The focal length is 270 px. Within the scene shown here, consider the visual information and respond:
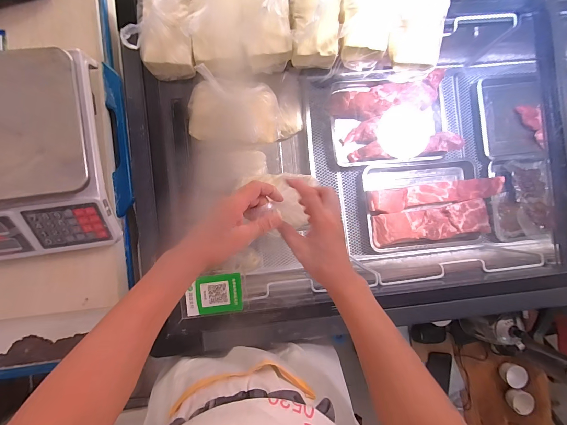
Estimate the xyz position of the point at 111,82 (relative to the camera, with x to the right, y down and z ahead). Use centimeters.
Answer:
(-35.8, -27.0, 57.5)

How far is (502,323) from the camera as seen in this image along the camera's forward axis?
80.6 cm

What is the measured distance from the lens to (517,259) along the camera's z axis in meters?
0.82

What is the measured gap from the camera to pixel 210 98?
56.3cm

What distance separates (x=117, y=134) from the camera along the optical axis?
0.58 meters

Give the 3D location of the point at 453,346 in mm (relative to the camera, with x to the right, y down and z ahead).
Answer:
(592, 470, 953)

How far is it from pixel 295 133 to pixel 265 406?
664 millimetres

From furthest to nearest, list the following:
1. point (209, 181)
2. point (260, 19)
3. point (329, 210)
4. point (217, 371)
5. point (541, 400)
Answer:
1. point (541, 400)
2. point (209, 181)
3. point (260, 19)
4. point (217, 371)
5. point (329, 210)

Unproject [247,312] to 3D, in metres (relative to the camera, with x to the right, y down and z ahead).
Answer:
(-0.078, 0.218, 0.592)

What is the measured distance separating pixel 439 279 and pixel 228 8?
0.77 meters

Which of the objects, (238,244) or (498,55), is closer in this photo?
(238,244)

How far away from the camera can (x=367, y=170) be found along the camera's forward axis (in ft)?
3.04

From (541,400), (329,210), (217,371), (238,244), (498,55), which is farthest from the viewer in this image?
(541,400)

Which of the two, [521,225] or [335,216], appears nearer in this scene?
[335,216]

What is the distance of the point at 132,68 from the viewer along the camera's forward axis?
0.59 m

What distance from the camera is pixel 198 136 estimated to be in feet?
1.93

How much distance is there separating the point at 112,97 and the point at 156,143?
0.13 m

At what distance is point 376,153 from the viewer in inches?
36.78

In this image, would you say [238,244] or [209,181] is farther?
[209,181]

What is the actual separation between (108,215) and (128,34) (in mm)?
350

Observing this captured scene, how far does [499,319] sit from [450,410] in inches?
26.83

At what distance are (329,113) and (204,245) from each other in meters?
0.76

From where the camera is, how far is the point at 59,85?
425 millimetres
